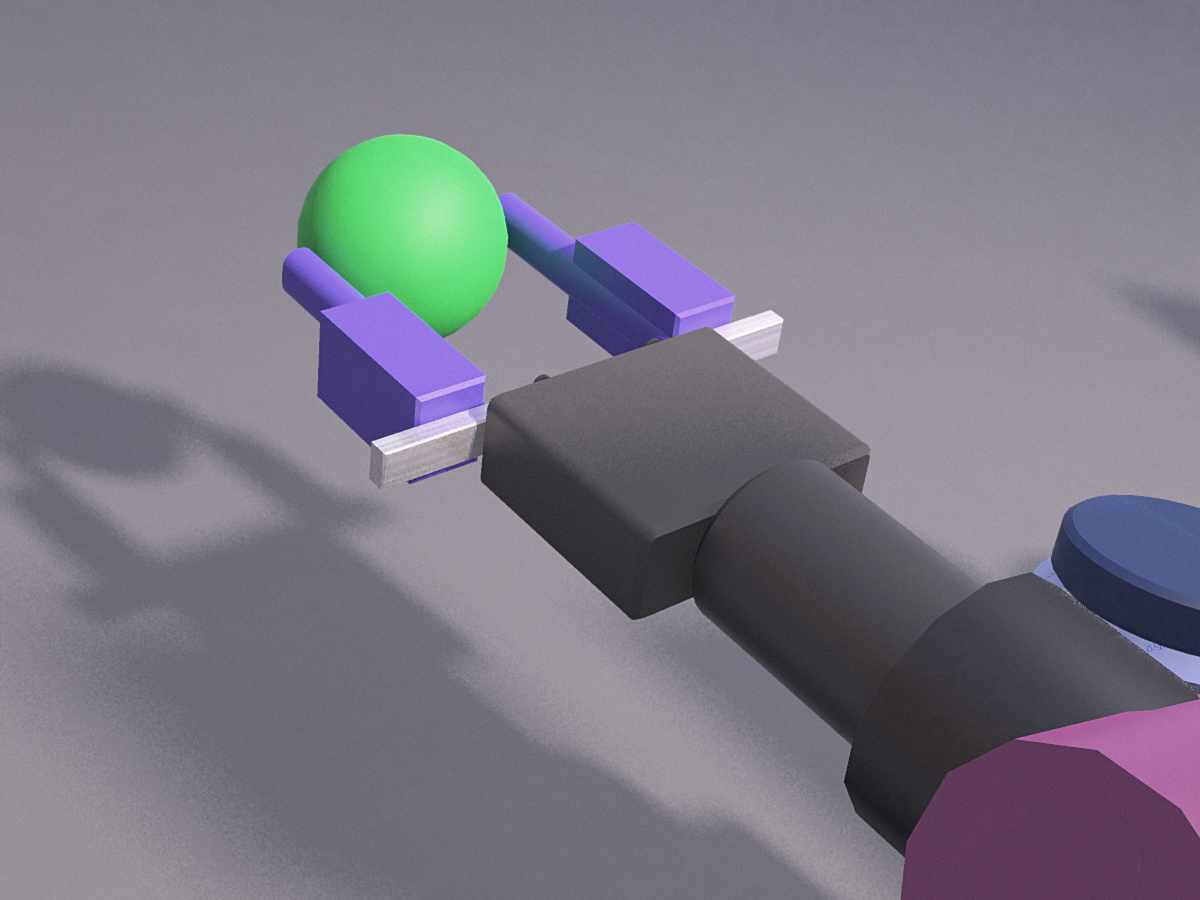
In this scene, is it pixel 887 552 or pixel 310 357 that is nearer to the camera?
pixel 887 552

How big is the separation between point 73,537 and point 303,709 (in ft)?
0.369

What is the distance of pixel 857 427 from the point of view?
2.841ft

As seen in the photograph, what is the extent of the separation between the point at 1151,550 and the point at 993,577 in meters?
0.220

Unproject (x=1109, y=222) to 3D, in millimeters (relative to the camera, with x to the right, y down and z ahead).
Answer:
(324, -144, 1311)

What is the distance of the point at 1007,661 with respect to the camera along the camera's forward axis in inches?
15.65

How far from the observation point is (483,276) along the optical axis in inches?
21.49

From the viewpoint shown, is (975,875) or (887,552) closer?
(975,875)

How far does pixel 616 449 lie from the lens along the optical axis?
468 millimetres

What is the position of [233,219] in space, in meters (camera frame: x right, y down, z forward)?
(-0.169, -0.106, 0.953)

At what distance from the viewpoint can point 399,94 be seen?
4.071 feet

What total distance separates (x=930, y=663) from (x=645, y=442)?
0.097 meters

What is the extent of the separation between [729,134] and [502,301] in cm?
44.0

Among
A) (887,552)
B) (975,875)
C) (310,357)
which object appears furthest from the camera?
(310,357)

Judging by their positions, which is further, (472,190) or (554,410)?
(472,190)

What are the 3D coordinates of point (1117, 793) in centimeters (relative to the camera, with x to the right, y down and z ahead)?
(8.8, 5.8, 35.0)

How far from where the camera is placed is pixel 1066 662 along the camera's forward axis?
396 millimetres

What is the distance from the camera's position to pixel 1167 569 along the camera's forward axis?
520 mm

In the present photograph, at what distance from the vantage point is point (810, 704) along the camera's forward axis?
43.9 cm

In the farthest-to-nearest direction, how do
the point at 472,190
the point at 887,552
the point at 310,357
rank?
the point at 310,357 → the point at 472,190 → the point at 887,552

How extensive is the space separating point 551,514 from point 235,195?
55.9cm

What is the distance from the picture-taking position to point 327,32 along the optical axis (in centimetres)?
135.8

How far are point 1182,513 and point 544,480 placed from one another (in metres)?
0.193
